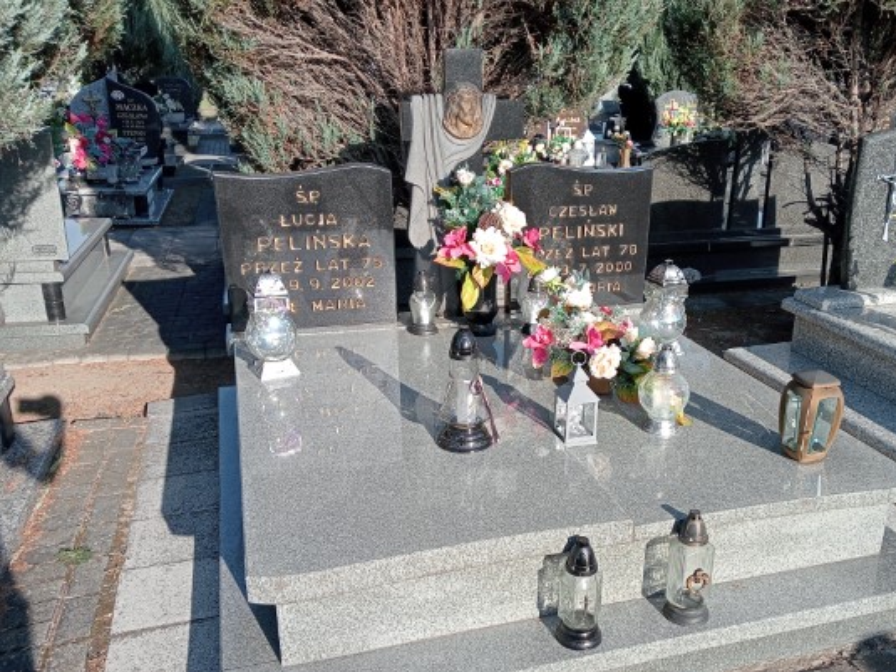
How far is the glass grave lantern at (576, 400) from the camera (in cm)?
250.7
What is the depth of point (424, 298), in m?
3.43
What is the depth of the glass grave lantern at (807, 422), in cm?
252.1
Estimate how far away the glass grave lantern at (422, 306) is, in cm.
349.8
